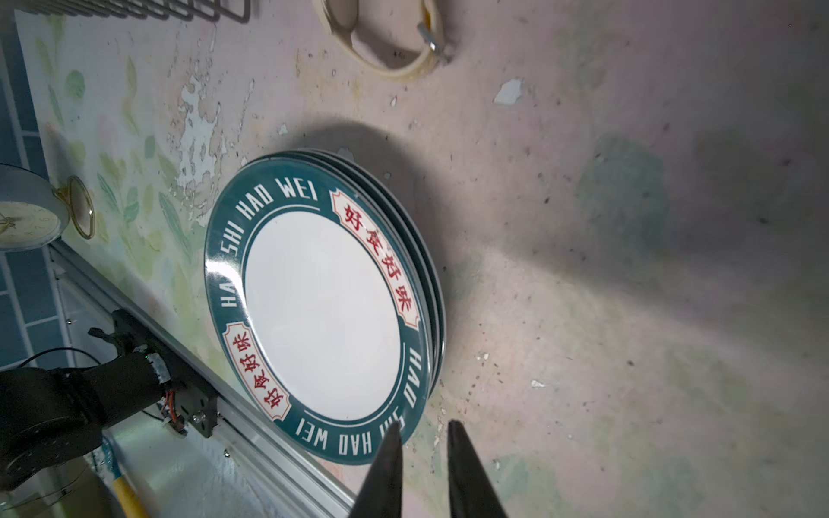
The forward offset of the round white teal-rimmed plate at pixel (317, 304) from the gripper's fingertips along the tool axis is 0.105 metres.
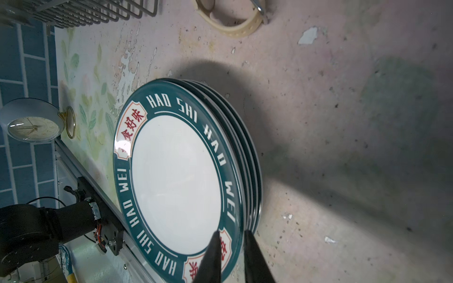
The forward offset of the cream wristwatch at pixel (241, 31) from the gripper's fingertips along the tool axis is 0.085 metres.
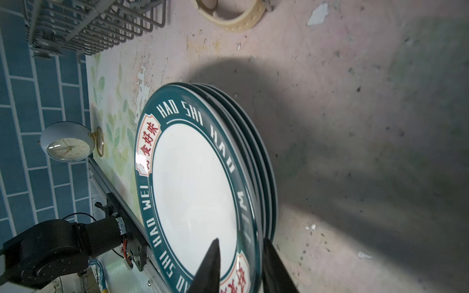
The forward offset of the round white teal-rimmed plate at pixel (196, 193) from the gripper's fingertips along the tool axis is 0.063 metres.
